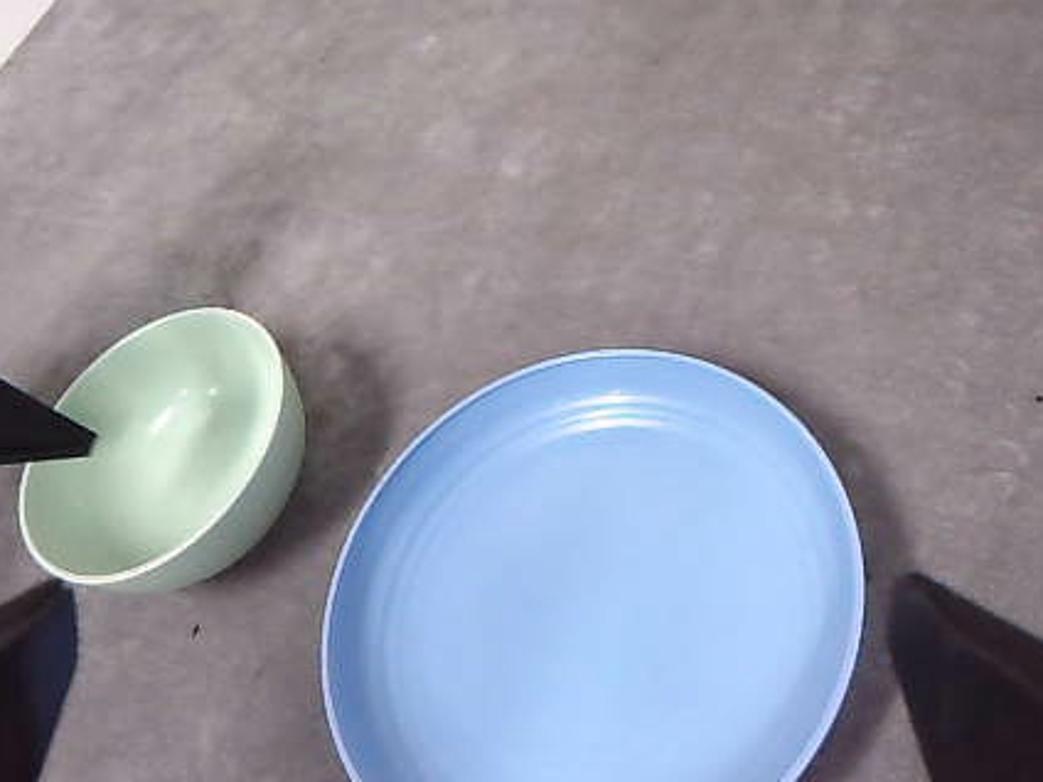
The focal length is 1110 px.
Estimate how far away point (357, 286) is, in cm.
56.9
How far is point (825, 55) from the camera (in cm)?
52.4
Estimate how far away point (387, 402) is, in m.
0.515
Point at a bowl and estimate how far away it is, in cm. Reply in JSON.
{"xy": [193, 409], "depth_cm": 55.5}
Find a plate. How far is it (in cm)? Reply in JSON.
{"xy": [591, 638], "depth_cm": 40.0}
